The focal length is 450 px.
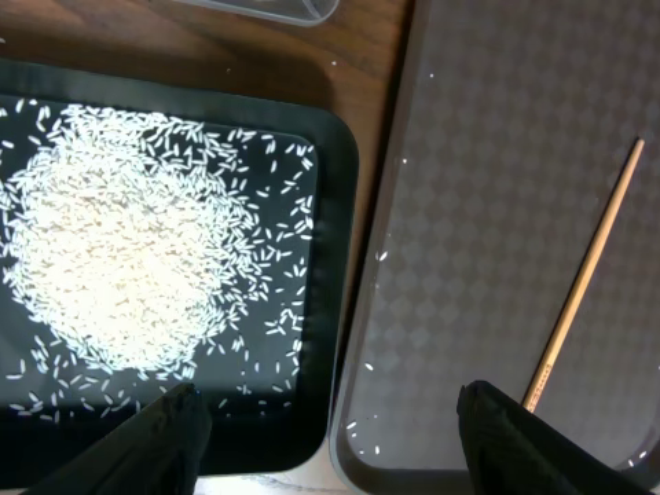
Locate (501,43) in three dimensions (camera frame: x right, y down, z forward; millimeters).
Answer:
(104, -124, 270)

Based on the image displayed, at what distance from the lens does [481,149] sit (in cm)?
27.7

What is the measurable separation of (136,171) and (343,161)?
0.11 metres

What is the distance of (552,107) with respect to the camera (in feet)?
0.94

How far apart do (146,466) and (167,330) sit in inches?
7.03

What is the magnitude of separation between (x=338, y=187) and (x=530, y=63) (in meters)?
0.15

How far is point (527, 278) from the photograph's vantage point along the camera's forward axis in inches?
11.84

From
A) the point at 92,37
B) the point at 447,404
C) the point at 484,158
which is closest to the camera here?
the point at 92,37

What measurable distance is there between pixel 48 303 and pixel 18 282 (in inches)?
0.67

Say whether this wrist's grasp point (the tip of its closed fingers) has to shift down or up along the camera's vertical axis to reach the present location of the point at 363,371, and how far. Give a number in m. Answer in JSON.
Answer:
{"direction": "down", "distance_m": 0.044}

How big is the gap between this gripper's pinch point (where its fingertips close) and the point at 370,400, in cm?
20.0

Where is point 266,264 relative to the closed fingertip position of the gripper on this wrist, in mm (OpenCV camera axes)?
(-35, -24, 157)

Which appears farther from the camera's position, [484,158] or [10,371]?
[484,158]

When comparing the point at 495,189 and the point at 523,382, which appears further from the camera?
the point at 523,382

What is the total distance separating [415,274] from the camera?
10.95 inches

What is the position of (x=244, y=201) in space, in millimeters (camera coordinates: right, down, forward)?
(-47, -25, 243)

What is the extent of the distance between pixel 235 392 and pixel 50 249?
125 millimetres

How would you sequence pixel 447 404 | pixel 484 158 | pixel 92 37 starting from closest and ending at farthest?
pixel 92 37, pixel 484 158, pixel 447 404

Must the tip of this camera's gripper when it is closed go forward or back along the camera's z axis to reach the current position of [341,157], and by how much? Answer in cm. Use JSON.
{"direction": "forward", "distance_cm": 13.9}

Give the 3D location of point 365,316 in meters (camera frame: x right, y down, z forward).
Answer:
(0.021, 0.042, 0.272)

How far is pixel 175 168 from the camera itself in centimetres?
23.1

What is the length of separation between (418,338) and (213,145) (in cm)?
17.0

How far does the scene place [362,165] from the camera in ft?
0.85

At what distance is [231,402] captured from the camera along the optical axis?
25.9 centimetres

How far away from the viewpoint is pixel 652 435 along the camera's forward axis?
35.6 centimetres

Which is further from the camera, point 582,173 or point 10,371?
point 582,173

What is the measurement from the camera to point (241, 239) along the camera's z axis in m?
0.25
